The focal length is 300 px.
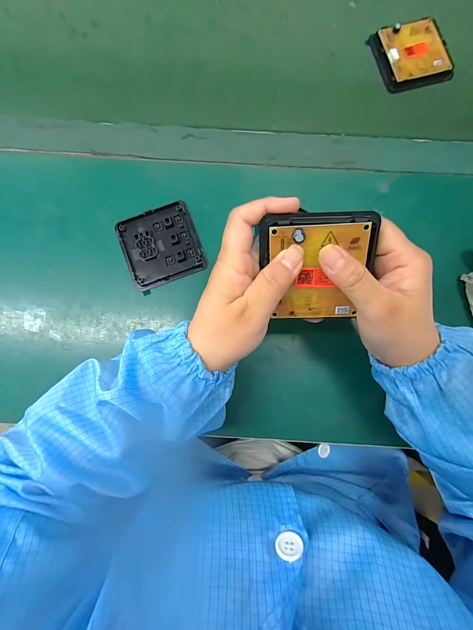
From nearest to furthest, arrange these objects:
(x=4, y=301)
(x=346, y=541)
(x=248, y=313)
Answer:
(x=248, y=313)
(x=346, y=541)
(x=4, y=301)

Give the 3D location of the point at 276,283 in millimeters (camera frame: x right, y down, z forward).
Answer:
(26, -21, 199)

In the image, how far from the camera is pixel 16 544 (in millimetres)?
201

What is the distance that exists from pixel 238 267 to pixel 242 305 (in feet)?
0.086

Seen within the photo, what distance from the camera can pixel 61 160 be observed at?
338mm

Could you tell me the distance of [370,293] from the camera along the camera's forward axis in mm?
200

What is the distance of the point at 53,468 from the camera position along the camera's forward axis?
0.227 m

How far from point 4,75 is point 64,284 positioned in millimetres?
258

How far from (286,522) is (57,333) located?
28.4cm

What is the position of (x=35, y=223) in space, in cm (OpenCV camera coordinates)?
(-22.3, -10.2, 33.5)

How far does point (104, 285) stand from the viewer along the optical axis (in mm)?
328

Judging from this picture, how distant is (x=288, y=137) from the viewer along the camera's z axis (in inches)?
13.47

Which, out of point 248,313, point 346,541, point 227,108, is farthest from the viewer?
point 227,108

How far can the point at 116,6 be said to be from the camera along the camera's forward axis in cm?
37.5

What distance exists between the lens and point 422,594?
0.202m

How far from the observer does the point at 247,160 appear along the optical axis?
33.7 centimetres

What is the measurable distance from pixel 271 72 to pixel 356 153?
5.62 inches

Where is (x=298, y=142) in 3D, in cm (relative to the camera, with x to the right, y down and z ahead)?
(7.0, -19.6, 34.2)

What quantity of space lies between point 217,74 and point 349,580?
51.4cm

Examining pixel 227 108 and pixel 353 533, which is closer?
pixel 353 533

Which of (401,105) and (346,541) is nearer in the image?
(346,541)

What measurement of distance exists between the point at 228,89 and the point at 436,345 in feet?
1.193

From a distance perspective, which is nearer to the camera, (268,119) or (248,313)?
(248,313)
